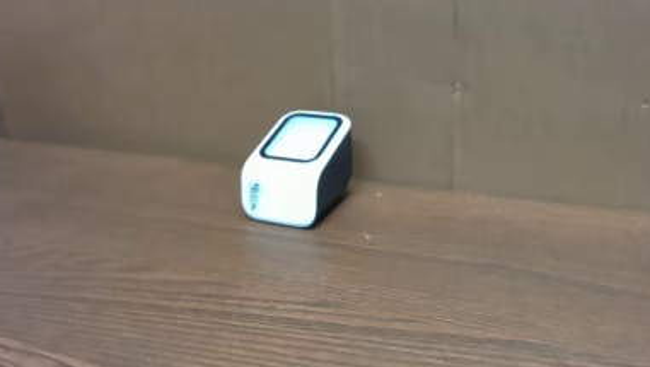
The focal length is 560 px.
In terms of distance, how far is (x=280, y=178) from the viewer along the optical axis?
22.23 inches

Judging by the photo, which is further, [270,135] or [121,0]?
[121,0]

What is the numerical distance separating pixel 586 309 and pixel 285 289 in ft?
0.800

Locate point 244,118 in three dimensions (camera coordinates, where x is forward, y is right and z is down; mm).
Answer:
(756, -103, -85)

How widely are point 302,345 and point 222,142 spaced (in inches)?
17.49

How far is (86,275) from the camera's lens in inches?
20.50

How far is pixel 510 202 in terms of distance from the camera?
59.8 centimetres

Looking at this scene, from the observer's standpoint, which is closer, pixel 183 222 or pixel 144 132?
pixel 183 222

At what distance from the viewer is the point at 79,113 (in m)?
0.925

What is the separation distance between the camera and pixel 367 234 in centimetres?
55.3

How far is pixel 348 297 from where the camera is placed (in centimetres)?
45.1

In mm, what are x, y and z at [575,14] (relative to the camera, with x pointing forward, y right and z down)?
(523, 246, -166)

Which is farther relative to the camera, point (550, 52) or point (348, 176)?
point (348, 176)

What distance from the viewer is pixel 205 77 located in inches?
30.05

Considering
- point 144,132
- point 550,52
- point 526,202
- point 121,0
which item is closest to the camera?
point 550,52

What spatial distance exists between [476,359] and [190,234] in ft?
1.081

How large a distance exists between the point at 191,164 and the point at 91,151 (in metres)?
0.187

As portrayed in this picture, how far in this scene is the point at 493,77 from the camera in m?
0.579

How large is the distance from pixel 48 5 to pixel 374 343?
0.743m

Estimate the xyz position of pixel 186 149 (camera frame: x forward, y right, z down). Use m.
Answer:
(0.830, -0.196, -0.048)

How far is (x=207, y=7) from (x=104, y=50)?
20.8 centimetres

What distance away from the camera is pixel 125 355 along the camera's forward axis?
407mm

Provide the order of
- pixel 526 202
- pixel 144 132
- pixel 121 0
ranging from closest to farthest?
pixel 526 202
pixel 121 0
pixel 144 132
